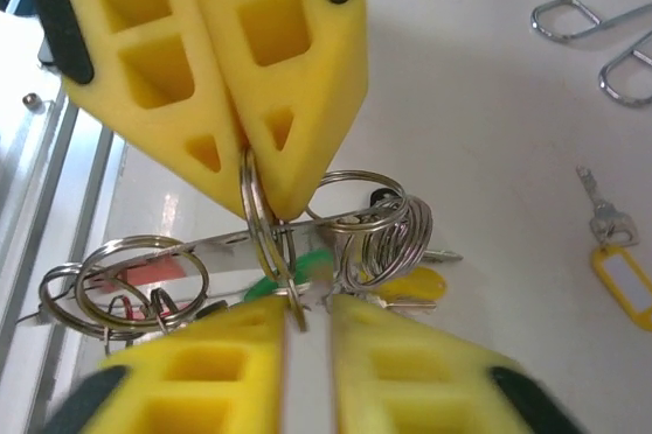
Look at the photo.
Which side edge, right or left, would the key @ x=612, y=226 leave the frame through if it took the shortest horizontal path out?
right
Treated as a south-up map, would the yellow tag @ x=638, y=296 lie to the north of the key @ x=612, y=226?
yes
